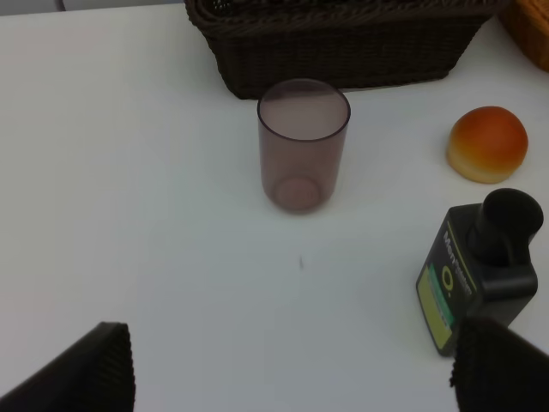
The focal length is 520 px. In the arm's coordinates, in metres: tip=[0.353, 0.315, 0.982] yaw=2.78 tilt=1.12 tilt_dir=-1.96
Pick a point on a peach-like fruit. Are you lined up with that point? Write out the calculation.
Peach-like fruit: at (488, 142)
Where the gripper would land if lowered straight down: below the picture
Gap right in the picture ≈ 0.180 m
Gap up in the picture ≈ 0.261 m
Picture right, in the arm's axes = (cos(yaw), sin(yaw)) = (cos(2.78), sin(2.78)) = (-0.935, 0.354)
Picture up, in the arm's axes = (-sin(yaw), cos(yaw)) = (-0.354, -0.935)
Move = gap right × picture right + gap up × picture up = 0.180 × (-0.935, 0.354) + 0.261 × (-0.354, -0.935) = (-0.261, -0.180) m
Target = tip + move = (0.353, 0.315) + (-0.261, -0.180) = (0.092, 0.135) m
Length of the move = √((-0.261)² + (-0.180)²) = 0.317 m
Lined up (within 0.02 m)? 0.317 ≥ 0.02, so no
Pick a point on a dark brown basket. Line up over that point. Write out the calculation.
Dark brown basket: at (343, 44)
Where the gripper would land if lowered straight down: below the picture
Gap right in the picture ≈ 0.067 m
Gap up in the picture ≈ 0.361 m
Picture right, in the arm's axes = (cos(yaw), sin(yaw)) = (cos(2.78), sin(2.78)) = (-0.935, 0.354)
Picture up, in the arm's axes = (-sin(yaw), cos(yaw)) = (-0.354, -0.935)
Move = gap right × picture right + gap up × picture up = 0.067 × (-0.935, 0.354) + 0.361 × (-0.354, -0.935) = (-0.190, -0.314) m
Target = tip + move = (0.353, 0.315) + (-0.190, -0.314) = (0.163, 0.001) m
Length of the move = √((-0.190)² + (-0.314)²) = 0.367 m
Lined up to begin with (within 0.02 m)? 0.367 ≥ 0.02, so no
